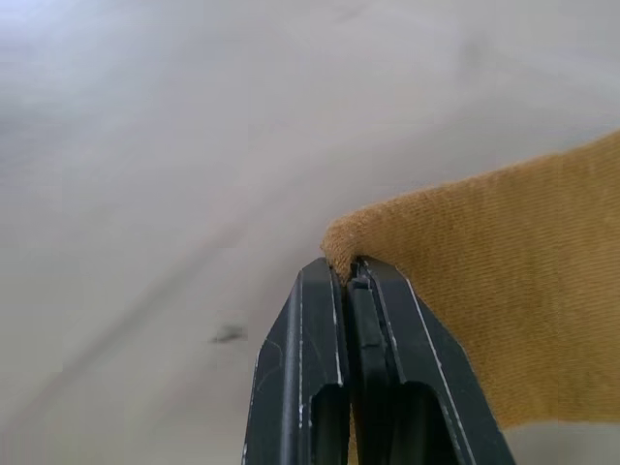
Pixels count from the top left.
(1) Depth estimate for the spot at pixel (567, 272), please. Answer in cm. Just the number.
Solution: 10.3
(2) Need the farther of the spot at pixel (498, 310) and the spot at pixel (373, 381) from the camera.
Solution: spot at pixel (498, 310)
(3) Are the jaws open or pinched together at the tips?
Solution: They are pinched together at the tips.
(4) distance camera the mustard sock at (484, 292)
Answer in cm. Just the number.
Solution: 10.0
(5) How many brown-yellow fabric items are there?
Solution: There is one.
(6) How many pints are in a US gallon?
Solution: Eight pints
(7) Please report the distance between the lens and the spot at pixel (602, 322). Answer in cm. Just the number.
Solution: 9.9
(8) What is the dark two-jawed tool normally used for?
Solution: Gripping and picking up objects
